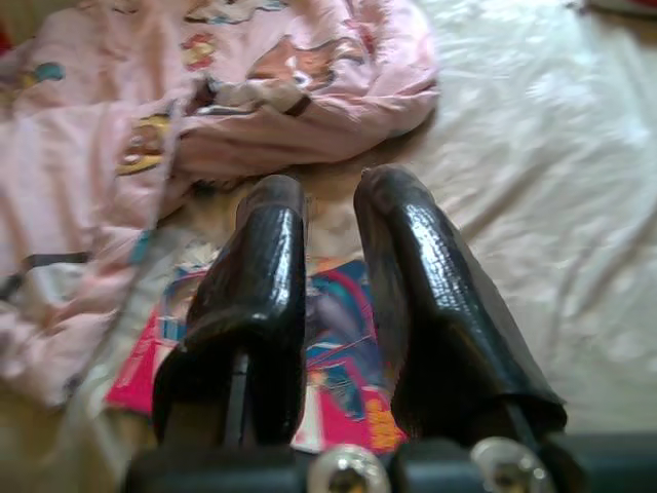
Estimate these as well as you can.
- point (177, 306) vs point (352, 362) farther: point (177, 306)
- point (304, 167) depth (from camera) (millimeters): 450
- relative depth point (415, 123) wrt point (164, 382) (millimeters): 388
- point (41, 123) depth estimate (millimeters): 425
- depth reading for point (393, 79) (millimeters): 502
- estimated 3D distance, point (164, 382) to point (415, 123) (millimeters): 440
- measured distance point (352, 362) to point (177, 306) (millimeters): 152
